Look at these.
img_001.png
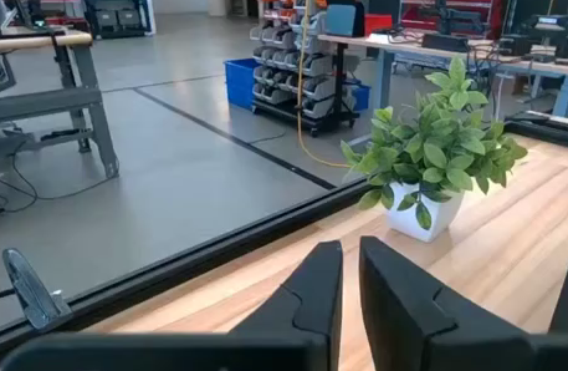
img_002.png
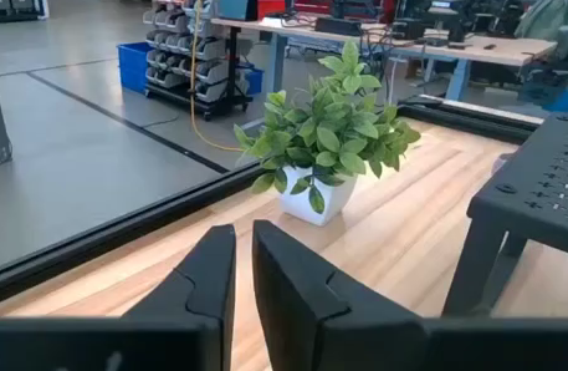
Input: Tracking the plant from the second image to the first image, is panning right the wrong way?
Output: No
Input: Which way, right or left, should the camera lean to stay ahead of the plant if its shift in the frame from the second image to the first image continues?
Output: Right
